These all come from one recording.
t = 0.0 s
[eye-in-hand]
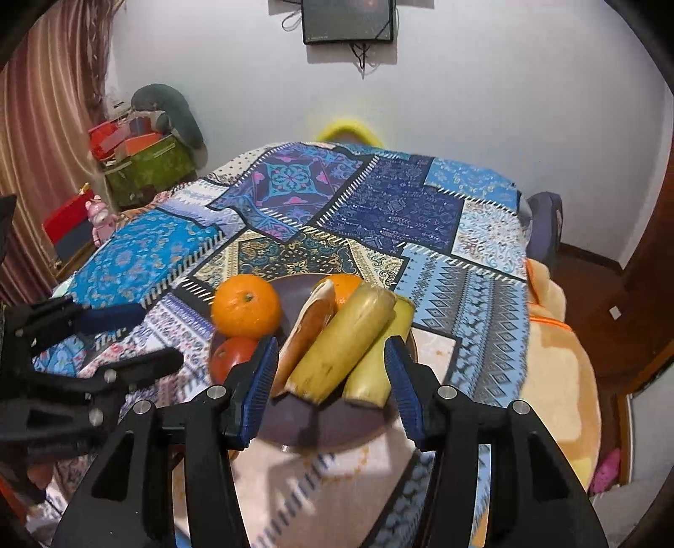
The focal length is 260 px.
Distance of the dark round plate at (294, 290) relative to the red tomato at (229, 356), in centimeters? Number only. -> 11.7
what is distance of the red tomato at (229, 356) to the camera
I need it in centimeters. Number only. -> 18.6
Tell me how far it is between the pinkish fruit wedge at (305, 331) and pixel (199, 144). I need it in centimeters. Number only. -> 158.1
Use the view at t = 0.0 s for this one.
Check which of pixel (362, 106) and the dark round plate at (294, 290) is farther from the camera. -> pixel (362, 106)
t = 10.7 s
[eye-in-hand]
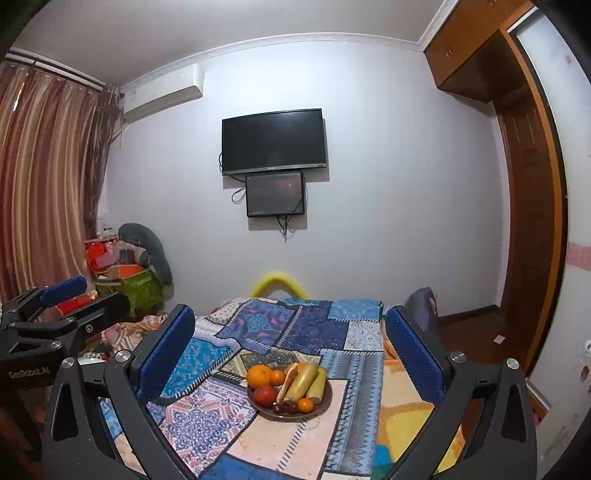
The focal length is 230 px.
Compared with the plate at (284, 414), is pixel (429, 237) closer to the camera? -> No
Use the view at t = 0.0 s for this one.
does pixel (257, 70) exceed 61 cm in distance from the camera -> Yes
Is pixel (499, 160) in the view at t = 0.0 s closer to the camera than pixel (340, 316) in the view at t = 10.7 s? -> No
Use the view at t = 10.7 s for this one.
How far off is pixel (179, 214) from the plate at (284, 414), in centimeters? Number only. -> 165.0
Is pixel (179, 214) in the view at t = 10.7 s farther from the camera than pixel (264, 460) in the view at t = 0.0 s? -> Yes
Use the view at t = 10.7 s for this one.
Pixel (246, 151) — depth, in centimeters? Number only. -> 147.3
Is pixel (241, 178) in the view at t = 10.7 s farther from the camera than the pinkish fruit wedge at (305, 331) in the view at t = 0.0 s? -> Yes
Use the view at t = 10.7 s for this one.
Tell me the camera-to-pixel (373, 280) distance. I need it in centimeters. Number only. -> 157.5
